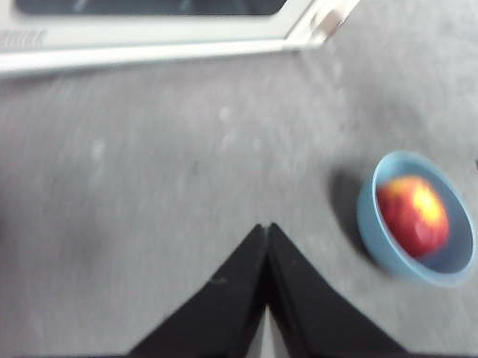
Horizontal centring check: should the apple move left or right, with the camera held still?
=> Left
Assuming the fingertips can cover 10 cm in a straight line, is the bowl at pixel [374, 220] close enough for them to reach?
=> No
